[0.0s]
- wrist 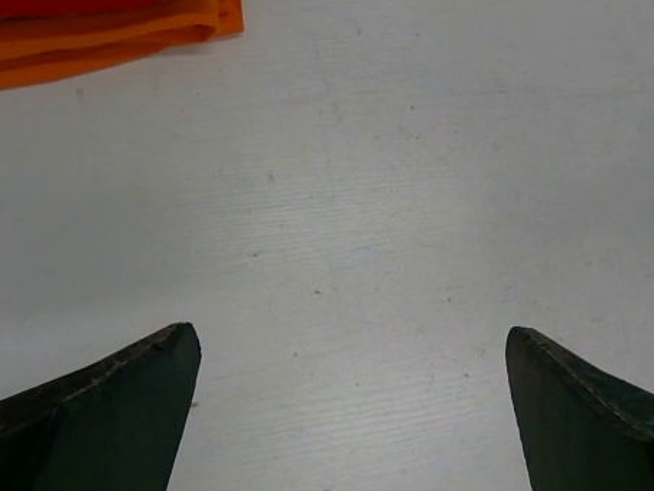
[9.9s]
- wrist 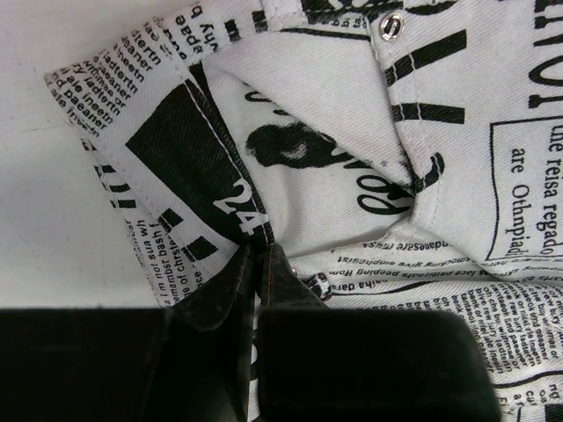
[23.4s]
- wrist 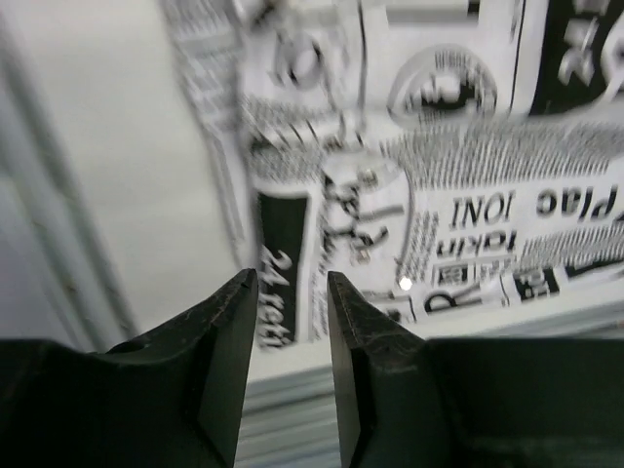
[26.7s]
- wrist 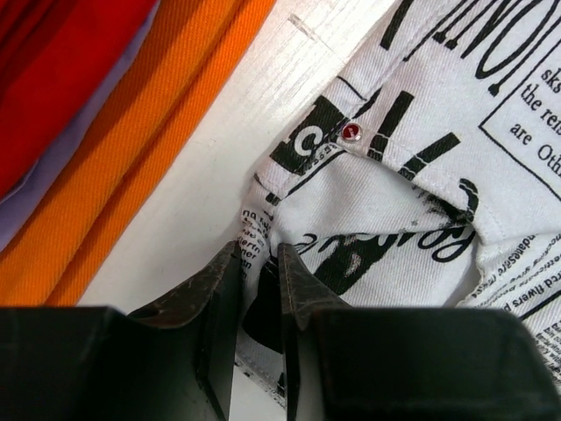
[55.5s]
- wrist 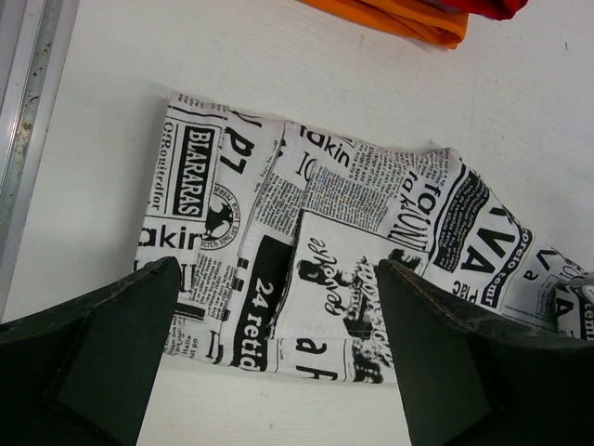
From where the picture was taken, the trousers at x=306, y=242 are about 28.7 centimeters away.
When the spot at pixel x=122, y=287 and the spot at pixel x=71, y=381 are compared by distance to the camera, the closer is the spot at pixel x=71, y=381.
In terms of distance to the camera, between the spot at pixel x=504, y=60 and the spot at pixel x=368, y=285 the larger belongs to the spot at pixel x=504, y=60.
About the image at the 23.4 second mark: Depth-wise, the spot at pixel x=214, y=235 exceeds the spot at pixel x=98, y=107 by 4.4 centimeters.
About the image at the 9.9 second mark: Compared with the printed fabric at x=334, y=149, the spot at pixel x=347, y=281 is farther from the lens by 3.0 centimeters.
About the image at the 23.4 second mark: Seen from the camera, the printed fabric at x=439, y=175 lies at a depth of 20.8 centimeters.
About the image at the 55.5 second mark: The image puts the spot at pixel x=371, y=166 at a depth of 31.0 centimeters.
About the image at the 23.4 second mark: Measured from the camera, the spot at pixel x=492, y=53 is 17.4 centimeters away.
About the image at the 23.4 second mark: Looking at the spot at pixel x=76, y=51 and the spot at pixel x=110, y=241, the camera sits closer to the spot at pixel x=76, y=51.
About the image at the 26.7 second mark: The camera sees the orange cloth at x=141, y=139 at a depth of 11.9 centimeters.
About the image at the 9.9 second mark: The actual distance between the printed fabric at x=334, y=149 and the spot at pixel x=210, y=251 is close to 7.0 centimeters.
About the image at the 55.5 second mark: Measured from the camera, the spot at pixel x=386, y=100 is 34.6 centimeters away.
